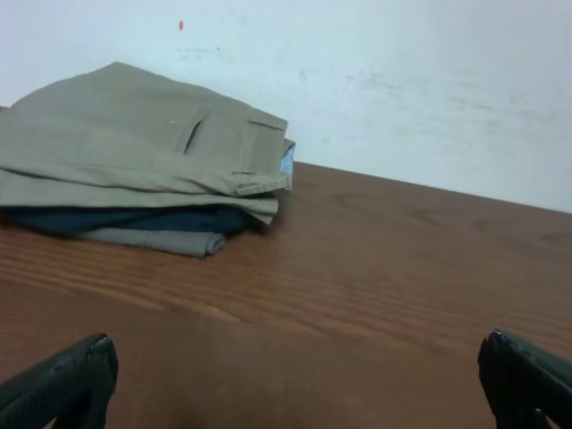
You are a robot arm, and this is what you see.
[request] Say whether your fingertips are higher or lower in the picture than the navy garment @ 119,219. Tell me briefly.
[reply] The fingertips are lower in the picture.
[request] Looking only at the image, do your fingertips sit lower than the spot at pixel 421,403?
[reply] No.
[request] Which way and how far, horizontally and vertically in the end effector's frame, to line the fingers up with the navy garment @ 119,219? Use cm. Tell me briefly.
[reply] Move 16.5 cm left and 8.7 cm down.
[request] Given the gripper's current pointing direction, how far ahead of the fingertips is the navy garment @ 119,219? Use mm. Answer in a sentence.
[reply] The forward distance from the fingertips along the approach axis to the navy garment @ 119,219 is 245 mm.
